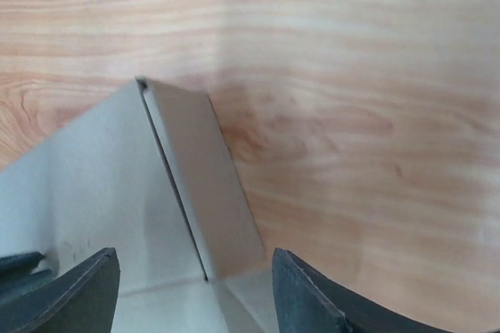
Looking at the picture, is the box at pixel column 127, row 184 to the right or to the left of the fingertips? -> left
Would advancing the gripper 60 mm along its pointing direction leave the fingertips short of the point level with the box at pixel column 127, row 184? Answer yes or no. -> no
